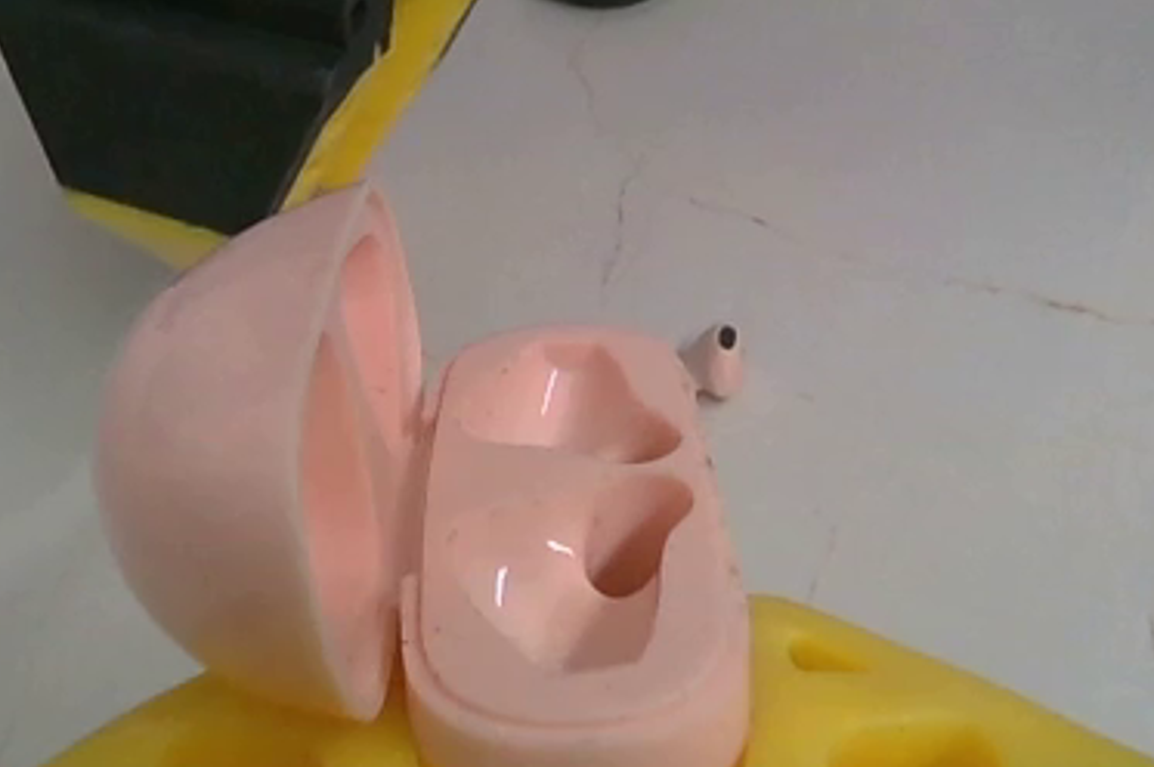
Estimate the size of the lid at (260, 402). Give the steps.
Physical span ≈ 2.9 cm
Edge pixels: (234, 681), (279, 217)
Span in pixels = √((279 - 234)² + (681 - 217)²) = 466 px
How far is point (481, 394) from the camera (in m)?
0.091
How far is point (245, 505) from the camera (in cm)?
6.3
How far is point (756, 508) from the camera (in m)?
0.247
